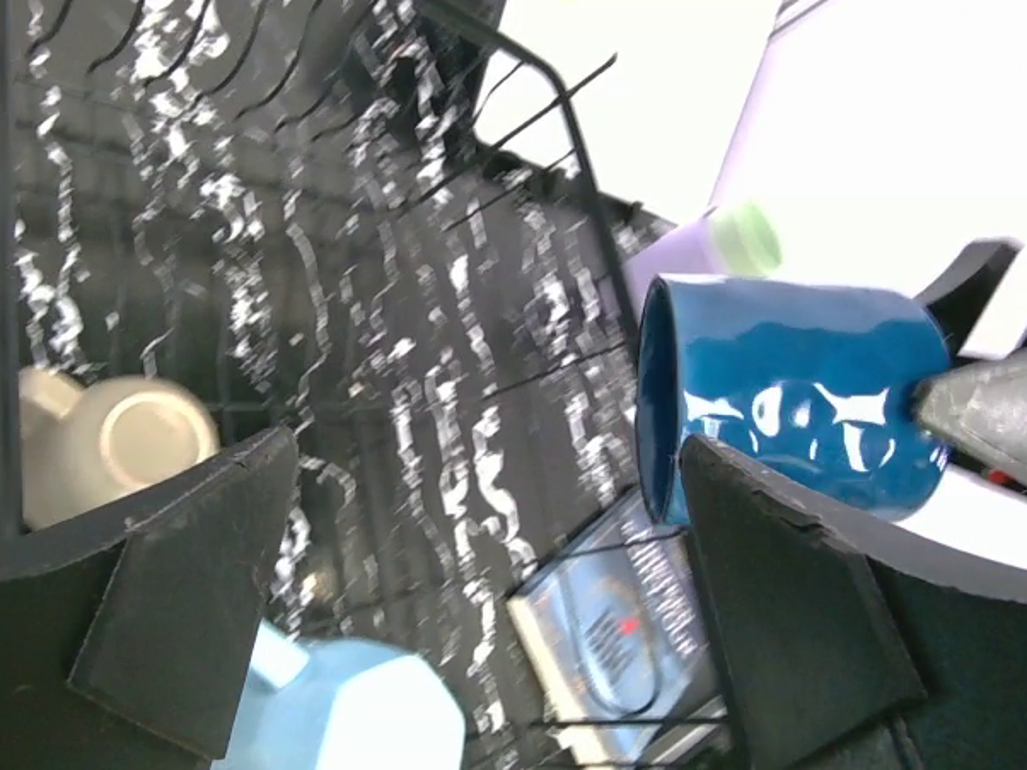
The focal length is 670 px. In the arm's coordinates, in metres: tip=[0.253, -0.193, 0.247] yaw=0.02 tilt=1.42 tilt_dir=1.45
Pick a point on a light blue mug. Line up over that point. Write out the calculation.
Light blue mug: at (348, 716)
Spot straight below the gripper: (130, 584)
Offset right in the image ≈ 0.038 m
Offset up in the image ≈ -0.052 m
Image right, in the arm's axes = (cos(yaw), sin(yaw)) = (cos(0.02), sin(0.02)) = (1.000, 0.020)
Image up, in the arm's axes = (-sin(yaw), cos(yaw)) = (-0.020, 1.000)
Move = offset right * image right + offset up * image up = 0.038 * (1.000, 0.020) + (-0.052) * (-0.020, 1.000) = (0.039, -0.051) m
Target = tip + move = (0.253, -0.193) + (0.039, -0.051) = (0.292, -0.244) m
Length of the move = sqrt(0.039^2 + (-0.051)^2) = 0.064 m
Lined up before the move (within 0.02 m)? 0.064 >= 0.02, so no
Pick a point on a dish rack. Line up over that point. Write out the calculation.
Dish rack: at (461, 209)
Spot straight below the gripper: (130, 584)
Offset right in the image ≈ 0.182 m
Offset up in the image ≈ 0.334 m
Image right, in the arm's axes = (cos(yaw), sin(yaw)) = (cos(0.02), sin(0.02)) = (1.000, 0.020)
Image up, in the arm's axes = (-sin(yaw), cos(yaw)) = (-0.020, 1.000)
Move = offset right * image right + offset up * image up = 0.182 * (1.000, 0.020) + 0.334 * (-0.020, 1.000) = (0.175, 0.338) m
Target = tip + move = (0.253, -0.193) + (0.175, 0.338) = (0.428, 0.145) m
Length of the move = sqrt(0.175^2 + 0.338^2) = 0.381 m
Lined up before the move (within 0.02 m)? 0.381 >= 0.02, so no
